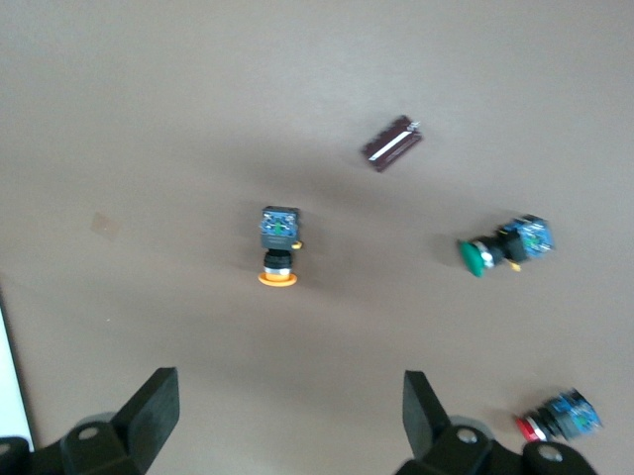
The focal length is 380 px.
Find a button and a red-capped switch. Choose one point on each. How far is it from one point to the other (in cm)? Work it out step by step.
Button: pixel (278, 250), depth ≈ 39.1 cm
Red-capped switch: pixel (555, 421), depth ≈ 42.6 cm
Offset in the image plane ≈ 36.1 cm
Depth offset = 42.6 − 39.1 = 3.5 cm
Total distance = √(offset in the image plane² + depth offset²) = √(36.1² + 3.5²) = 36.3 cm
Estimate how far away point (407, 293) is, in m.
0.416
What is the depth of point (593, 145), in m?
0.360
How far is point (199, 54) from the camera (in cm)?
36.4
